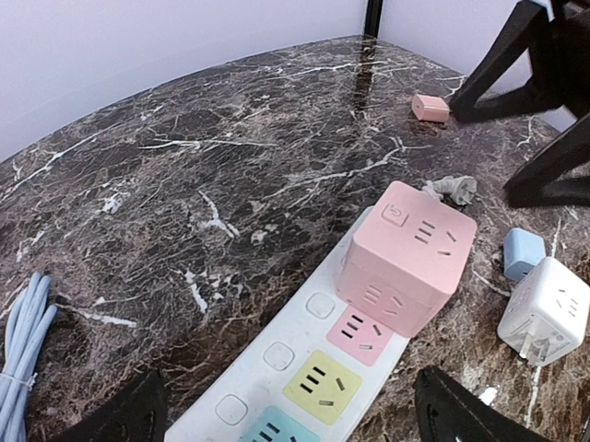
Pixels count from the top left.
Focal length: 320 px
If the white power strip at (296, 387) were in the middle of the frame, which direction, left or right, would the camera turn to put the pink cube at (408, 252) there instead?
Right.
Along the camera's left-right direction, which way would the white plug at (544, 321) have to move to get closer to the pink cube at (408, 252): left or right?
Left.
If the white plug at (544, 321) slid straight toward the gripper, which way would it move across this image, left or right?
Left.
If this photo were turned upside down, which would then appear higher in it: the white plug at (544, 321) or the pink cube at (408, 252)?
The white plug.
